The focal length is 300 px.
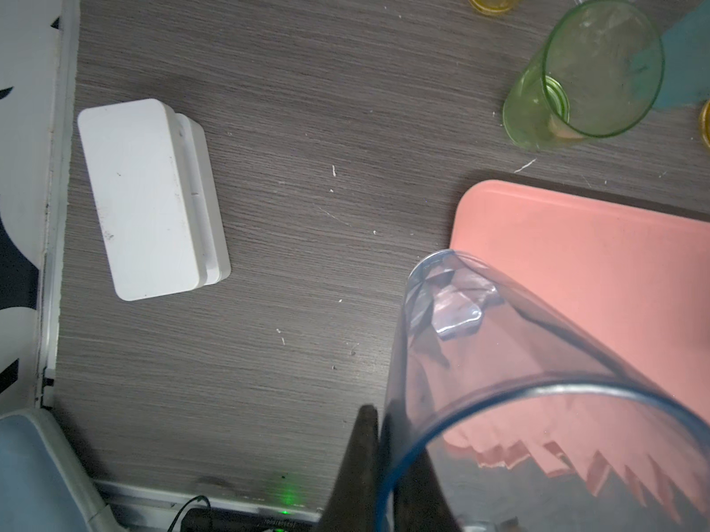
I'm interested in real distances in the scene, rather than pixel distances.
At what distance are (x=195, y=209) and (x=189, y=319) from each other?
109 millimetres

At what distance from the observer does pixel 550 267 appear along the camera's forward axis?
0.28m

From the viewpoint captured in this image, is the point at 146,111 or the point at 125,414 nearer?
the point at 146,111

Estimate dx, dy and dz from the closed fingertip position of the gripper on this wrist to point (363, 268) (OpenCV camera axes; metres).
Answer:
(0.002, -0.045, 0.203)

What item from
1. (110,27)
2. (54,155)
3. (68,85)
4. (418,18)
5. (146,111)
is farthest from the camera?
(54,155)

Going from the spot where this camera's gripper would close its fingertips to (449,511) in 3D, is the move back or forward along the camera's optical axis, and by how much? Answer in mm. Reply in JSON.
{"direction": "back", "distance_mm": 40}

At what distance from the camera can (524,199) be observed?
277 mm

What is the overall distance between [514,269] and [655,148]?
18.0cm

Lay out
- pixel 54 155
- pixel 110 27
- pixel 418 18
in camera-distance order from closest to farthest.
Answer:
1. pixel 418 18
2. pixel 110 27
3. pixel 54 155

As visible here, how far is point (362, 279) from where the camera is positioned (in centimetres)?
30.1

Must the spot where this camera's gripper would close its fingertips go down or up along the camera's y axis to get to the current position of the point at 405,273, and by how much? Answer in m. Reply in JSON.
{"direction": "up", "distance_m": 0.041}

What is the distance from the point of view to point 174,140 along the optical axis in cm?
24.4

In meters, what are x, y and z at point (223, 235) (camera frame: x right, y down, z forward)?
(-0.125, -0.029, 0.301)

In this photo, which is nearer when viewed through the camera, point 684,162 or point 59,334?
point 684,162

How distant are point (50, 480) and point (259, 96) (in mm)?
384

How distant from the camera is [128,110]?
24.0 cm

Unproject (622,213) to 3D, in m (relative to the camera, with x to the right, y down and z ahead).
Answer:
(0.269, -0.049, 0.272)

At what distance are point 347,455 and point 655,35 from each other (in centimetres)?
28.9

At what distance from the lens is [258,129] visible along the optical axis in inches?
11.33

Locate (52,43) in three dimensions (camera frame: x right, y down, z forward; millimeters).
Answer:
(-316, -219, 338)

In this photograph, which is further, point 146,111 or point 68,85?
point 68,85

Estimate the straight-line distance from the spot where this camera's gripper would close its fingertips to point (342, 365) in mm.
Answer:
224

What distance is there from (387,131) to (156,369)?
32.1cm

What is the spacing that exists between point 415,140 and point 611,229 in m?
0.22

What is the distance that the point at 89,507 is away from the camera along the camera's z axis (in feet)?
1.06

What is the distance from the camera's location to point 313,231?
29.7cm

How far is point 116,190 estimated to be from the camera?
24.8cm
